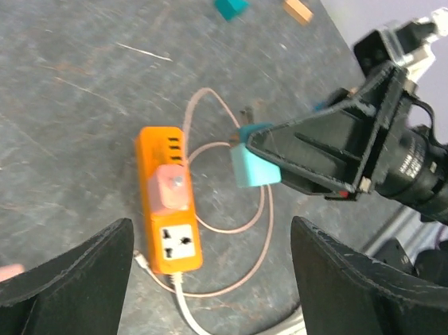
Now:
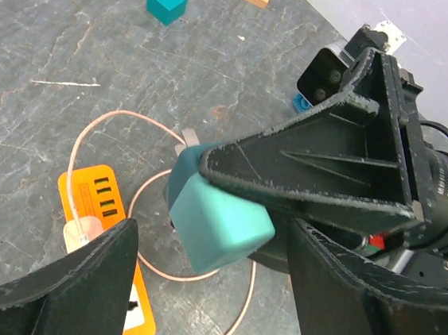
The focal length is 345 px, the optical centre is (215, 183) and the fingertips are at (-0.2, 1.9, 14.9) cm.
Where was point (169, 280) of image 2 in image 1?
[207, 229]
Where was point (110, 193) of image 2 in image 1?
[178, 151]
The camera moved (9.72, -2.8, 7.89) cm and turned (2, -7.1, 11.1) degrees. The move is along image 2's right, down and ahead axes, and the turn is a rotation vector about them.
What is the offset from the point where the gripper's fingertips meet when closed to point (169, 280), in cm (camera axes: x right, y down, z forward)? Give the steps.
In image 1: (207, 229)
Lens distortion: small
With the camera's turn undone = (207, 229) rotated by (-2, 7.1, -11.1) degrees = (260, 238)
Parallax in x = 260 - 169 = 91 px
Pixels from centre = 260 - 215 = 45 px
Depth = (focal length × move right - pixels from centre × move ahead) / parallax = (345 × 9.72 - 45 × 7.89) / 91 = (3353.4 - 355.05) / 91 = 2998.35 / 91 = 32.9 cm
Right of the camera = (x - centre x) × depth / focal length = (169 - 215) × 32.9 / 345 = -4.4 cm
Down from the camera = (y - centre y) × depth / focal length = (280 - 183) × 32.9 / 345 = 9.3 cm
Offset = (right, down, depth) - fingertips = (-4.4, 9.3, 32.9) - (-0.2, 1.9, 14.9) = (-4.2, 7.4, 18.0) cm
Would closing now pinch that exact spot? no
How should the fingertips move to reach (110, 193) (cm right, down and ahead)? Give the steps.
In image 1: (178, 151)
Lens distortion: small
With the camera's turn undone = (178, 151) rotated by (-2, 7.1, -11.1) degrees = (216, 167)
Parallax in x = 216 - 110 = 106 px
Pixels from centre = 216 - 215 = 1 px
Depth = (focal length × move right - pixels from centre × move ahead) / parallax = (345 × 9.72 - 1 × 7.89) / 106 = (3353.4 - 7.89) / 106 = 3345.51 / 106 = 31.6 cm
Right of the camera = (x - centre x) × depth / focal length = (110 - 215) × 31.6 / 345 = -9.6 cm
Down from the camera = (y - centre y) × depth / focal length = (193 - 183) × 31.6 / 345 = 0.9 cm
Offset = (right, down, depth) - fingertips = (-9.6, 0.9, 31.6) - (-0.2, 1.9, 14.9) = (-9.4, -1.0, 16.7) cm
Would closing now pinch that exact spot? no
